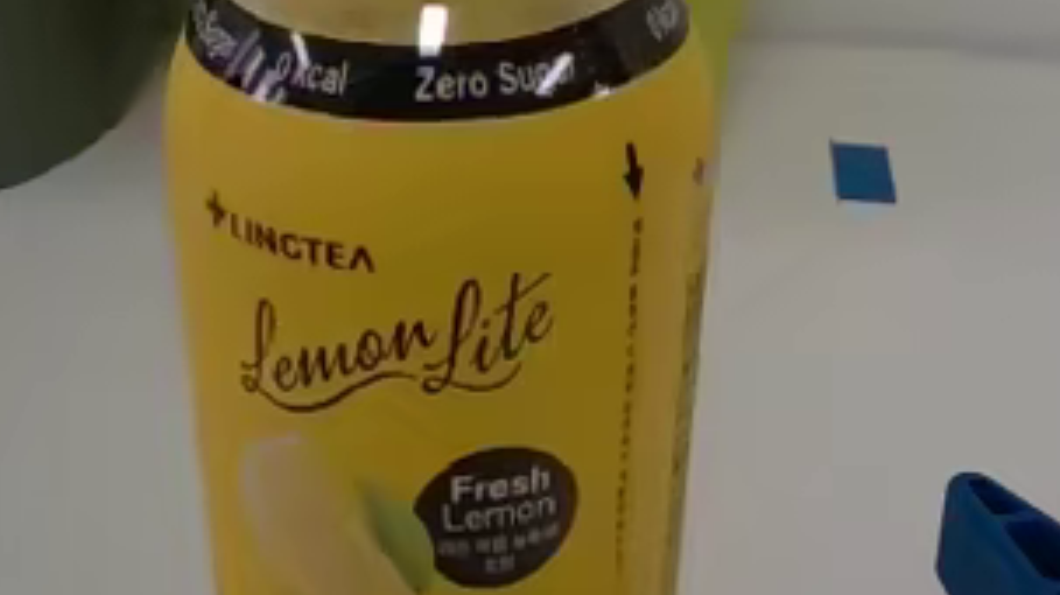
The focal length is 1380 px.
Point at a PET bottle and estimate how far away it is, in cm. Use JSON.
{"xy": [442, 411], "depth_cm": 13.9}
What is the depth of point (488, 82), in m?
0.13
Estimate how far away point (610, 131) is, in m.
0.13
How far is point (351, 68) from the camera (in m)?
0.13
